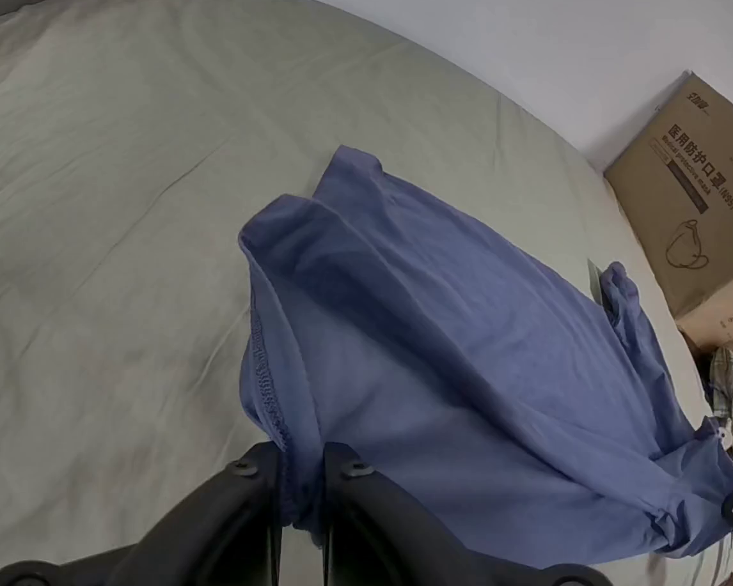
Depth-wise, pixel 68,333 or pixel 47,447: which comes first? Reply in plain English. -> Pixel 47,447 is nearer the lens.
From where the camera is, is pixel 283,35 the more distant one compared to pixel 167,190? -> yes
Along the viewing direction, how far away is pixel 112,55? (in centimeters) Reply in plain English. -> Somewhere near 28.9 cm.
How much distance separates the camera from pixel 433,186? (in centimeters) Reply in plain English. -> It's about 39.0 cm away.
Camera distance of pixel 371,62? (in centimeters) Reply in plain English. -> Looks like 55.3 cm.
